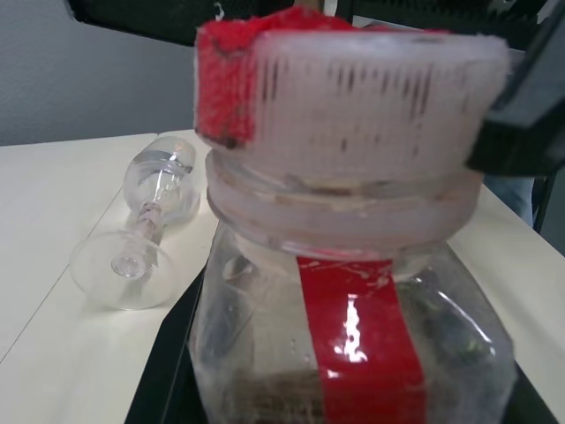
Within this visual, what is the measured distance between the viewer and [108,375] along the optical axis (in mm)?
212

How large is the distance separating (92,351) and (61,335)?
3.2 cm

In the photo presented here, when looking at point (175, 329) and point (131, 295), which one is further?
point (131, 295)

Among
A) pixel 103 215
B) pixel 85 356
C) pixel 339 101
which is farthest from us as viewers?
pixel 103 215

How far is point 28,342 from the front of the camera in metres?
0.237

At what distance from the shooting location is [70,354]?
22.7cm

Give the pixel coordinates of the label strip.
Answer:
[357,345]

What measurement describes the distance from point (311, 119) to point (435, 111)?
22 millimetres

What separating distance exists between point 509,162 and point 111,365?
0.239 m

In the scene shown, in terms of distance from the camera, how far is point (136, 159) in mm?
371

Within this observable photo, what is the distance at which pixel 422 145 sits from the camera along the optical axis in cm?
6.4

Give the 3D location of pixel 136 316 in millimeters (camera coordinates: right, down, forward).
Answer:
(-104, 71, 246)

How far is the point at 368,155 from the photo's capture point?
0.066 m

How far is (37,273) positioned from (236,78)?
31.0 cm

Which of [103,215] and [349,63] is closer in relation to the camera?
[349,63]

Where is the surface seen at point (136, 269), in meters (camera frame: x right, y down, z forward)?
(-0.110, 0.040, 0.263)

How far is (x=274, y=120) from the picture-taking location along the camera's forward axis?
65 mm

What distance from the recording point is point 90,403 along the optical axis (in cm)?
19.8
